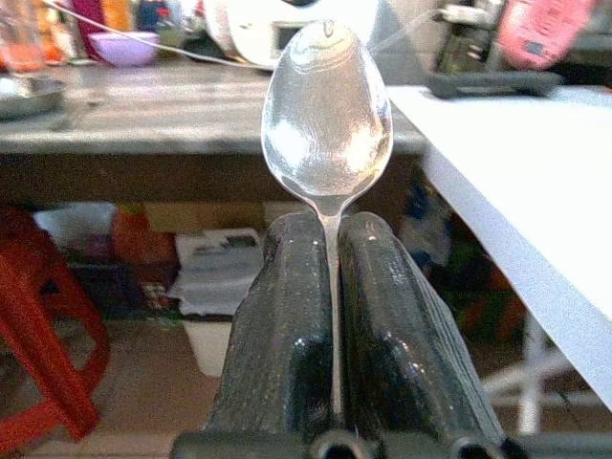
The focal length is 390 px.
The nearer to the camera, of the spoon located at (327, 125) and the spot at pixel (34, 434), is the spoon located at (327, 125).
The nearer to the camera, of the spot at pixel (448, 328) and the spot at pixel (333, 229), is the spot at pixel (448, 328).
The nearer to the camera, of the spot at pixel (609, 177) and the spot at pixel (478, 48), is the spot at pixel (609, 177).
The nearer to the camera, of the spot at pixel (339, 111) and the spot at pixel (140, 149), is the spot at pixel (339, 111).
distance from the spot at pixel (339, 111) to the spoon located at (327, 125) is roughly 6 mm
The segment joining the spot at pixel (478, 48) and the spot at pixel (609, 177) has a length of 489 mm.
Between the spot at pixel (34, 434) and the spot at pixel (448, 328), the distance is 1046 mm.
